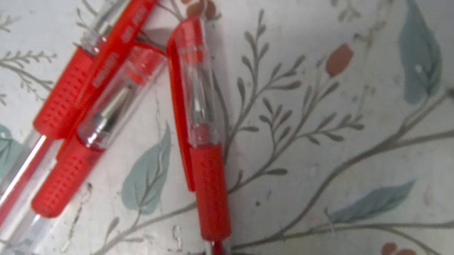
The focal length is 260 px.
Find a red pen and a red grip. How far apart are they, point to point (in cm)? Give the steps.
Red pen: pixel (189, 69), depth ~ 8.1 cm
Red grip: pixel (208, 166), depth ~ 8.3 cm
Gap across the image ~ 2.9 cm
Depth gap = 8.3 - 8.1 = 0.2 cm
Distance = sqrt(gap across the image**2 + depth gap**2) = sqrt(2.9**2 + 0.2**2) = 2.9 cm
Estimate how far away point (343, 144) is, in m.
0.09
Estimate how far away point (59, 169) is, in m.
0.09
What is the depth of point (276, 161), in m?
0.09
